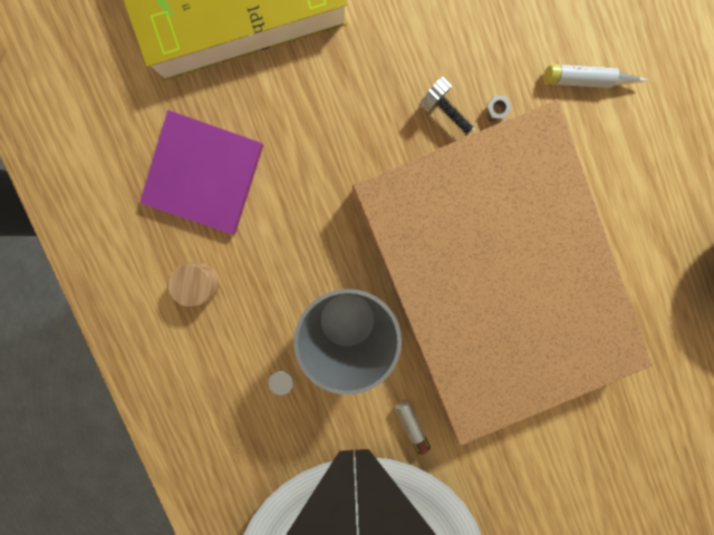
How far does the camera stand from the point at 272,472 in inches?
14.02

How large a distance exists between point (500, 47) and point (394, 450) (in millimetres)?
389

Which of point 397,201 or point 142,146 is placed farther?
point 142,146

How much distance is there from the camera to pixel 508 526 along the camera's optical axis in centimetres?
36.8

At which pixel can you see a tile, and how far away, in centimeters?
(201, 172), 32.4 centimeters

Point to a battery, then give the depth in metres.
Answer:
(413, 427), 0.342 metres

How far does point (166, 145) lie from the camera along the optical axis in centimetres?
32.1

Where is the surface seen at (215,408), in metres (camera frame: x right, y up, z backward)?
(-0.134, -0.134, -0.350)

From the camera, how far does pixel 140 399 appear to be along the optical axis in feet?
1.138

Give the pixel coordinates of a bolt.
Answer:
[440, 100]

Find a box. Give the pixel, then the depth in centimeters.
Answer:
(503, 272), 31.0 centimeters

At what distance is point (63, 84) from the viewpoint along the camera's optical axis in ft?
1.060

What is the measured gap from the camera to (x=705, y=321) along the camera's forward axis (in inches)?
14.09

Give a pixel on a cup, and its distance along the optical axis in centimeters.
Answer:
(347, 341), 34.4 centimeters

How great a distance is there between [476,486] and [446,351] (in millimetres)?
159

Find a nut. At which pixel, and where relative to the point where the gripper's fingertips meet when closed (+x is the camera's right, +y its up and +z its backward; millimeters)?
(503, 106), offset (133, 203, -217)

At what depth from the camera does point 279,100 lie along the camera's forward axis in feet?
1.082

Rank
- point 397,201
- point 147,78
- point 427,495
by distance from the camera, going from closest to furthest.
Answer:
1. point 397,201
2. point 147,78
3. point 427,495

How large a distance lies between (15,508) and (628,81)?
1.984m

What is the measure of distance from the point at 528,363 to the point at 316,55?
328mm

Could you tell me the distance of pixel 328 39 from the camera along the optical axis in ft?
1.073

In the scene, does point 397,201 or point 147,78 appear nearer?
point 397,201

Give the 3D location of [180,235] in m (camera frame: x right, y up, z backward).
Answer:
(-0.161, 0.029, -0.336)
